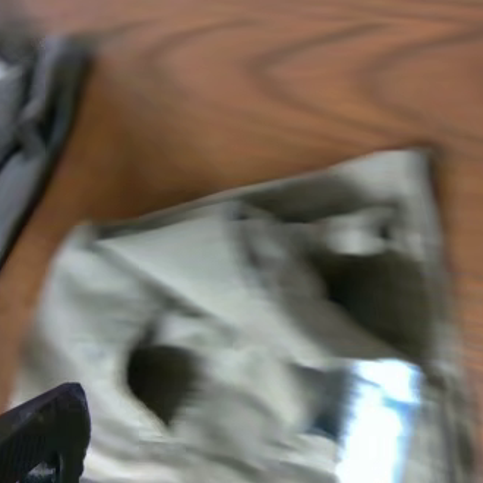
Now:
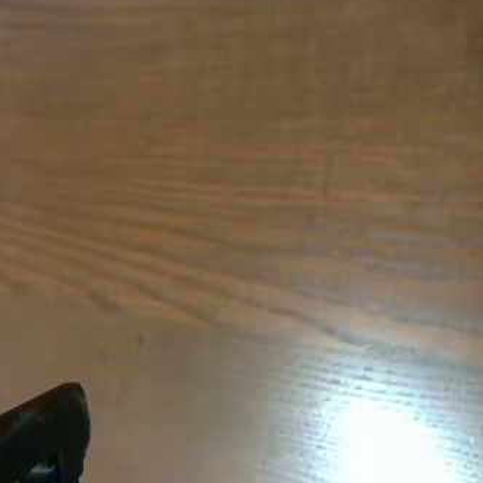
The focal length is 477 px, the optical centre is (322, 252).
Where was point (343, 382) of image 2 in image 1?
out of view
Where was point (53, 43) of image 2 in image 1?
[238, 143]
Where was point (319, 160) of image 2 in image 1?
out of view
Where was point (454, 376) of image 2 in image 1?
out of view
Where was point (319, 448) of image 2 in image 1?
out of view
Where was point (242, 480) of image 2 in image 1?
out of view
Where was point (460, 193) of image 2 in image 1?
out of view
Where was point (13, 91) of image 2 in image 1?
[183, 175]
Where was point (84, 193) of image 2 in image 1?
hidden
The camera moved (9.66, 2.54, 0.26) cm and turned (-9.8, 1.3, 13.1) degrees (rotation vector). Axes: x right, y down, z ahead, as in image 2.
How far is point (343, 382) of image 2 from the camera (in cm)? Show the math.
In image 1: out of view, so can't triangulate
Depth ≈ 27.0 cm
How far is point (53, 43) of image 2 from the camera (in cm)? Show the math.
In image 1: (238, 143)
Lens distortion: small
Corrected for the turn = (238, 143) rotated by (9.8, -1.3, -13.1) degrees = (189, 78)
Parallax in x = 189 - 53 = 136 px
Pixels from centre = 189 - 322 = -133 px
Depth = (focal length * move right - pixels from centre * move ahead) / parallax = (477 * 9.66 - (-133) * 0.26) / 136 = (4607.82 - (-34.58)) / 136 = 4642.4 / 136 = 34.1 cm
